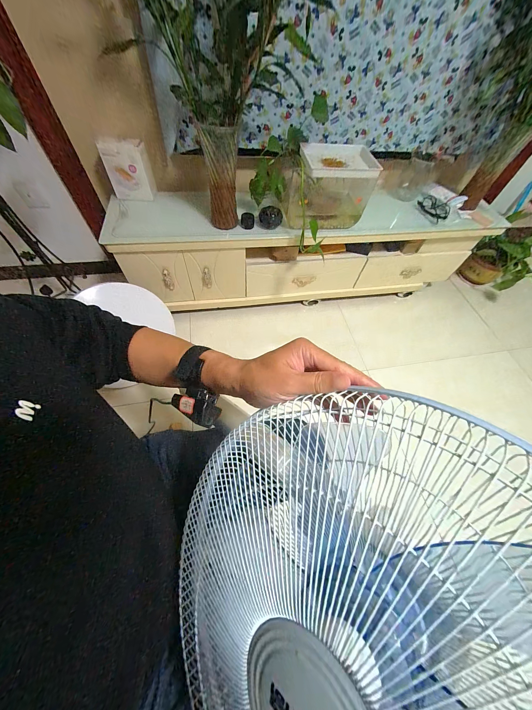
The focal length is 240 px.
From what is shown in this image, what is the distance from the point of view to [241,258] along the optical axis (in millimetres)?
974

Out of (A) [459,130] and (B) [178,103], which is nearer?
(B) [178,103]

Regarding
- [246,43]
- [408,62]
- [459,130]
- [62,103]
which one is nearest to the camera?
[246,43]

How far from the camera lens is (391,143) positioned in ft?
3.289

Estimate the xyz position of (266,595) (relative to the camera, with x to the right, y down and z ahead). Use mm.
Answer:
(0, 239, 235)

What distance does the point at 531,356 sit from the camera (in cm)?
135.3

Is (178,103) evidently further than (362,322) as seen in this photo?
No

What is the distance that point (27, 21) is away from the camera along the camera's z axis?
2.376 feet

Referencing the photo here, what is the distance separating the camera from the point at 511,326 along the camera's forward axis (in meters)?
1.451

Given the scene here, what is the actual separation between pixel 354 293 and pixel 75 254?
1463 millimetres

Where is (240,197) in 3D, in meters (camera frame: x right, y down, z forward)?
(-0.116, -0.725, 1.085)

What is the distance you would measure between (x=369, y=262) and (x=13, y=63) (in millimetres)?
1422

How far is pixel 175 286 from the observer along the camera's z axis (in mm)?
1041

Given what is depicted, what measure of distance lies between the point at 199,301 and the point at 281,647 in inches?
43.93

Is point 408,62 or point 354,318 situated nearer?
point 408,62

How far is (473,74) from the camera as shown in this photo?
86.6 cm

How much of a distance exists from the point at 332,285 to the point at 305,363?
1.061m

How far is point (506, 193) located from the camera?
140.7 centimetres

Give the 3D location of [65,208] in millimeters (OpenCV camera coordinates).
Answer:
(-898, -659, 1056)

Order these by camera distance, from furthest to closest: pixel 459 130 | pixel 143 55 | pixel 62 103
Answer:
1. pixel 459 130
2. pixel 62 103
3. pixel 143 55

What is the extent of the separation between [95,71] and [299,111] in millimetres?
706

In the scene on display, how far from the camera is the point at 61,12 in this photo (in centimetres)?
67.6

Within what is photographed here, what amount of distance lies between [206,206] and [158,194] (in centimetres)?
19.7
